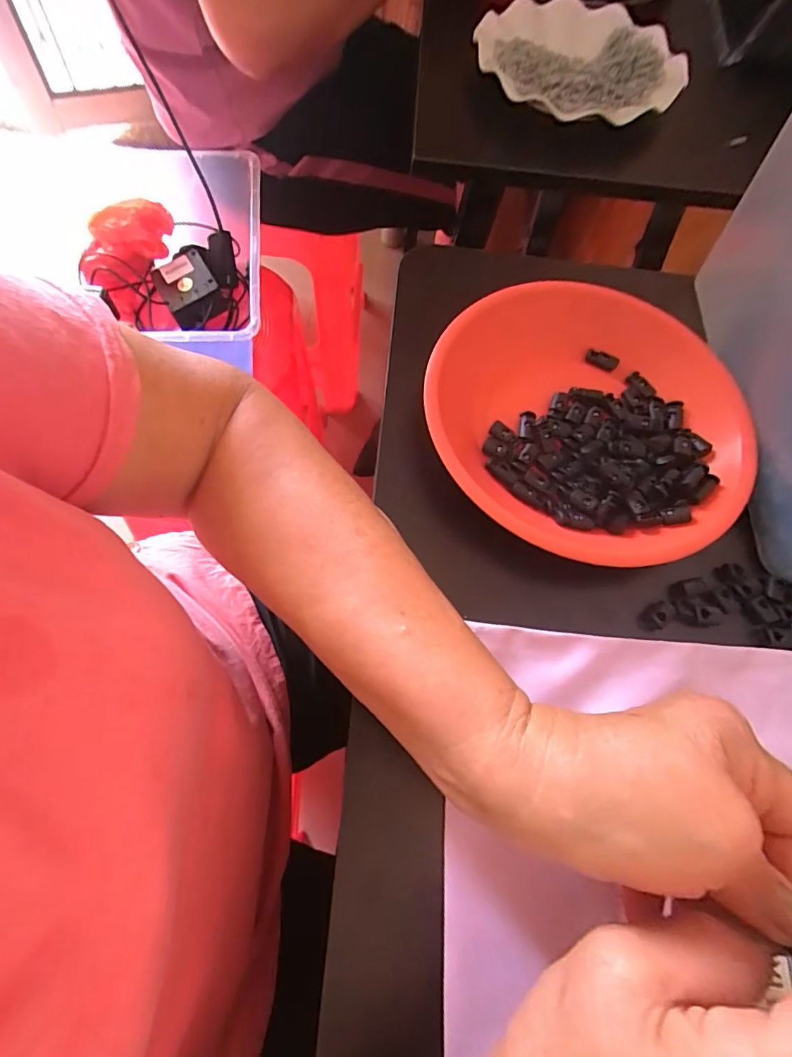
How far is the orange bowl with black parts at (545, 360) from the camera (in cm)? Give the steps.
Edges: (424, 419), (753, 419)
Physical size ≈ 20.3 cm
Size in the image = 753 - 424 = 329 px
Focal length ≈ 490 px
Distance from the camera = focal length · physical size / size in the image = 490 · 20.3 / 329 = 30.2 cm
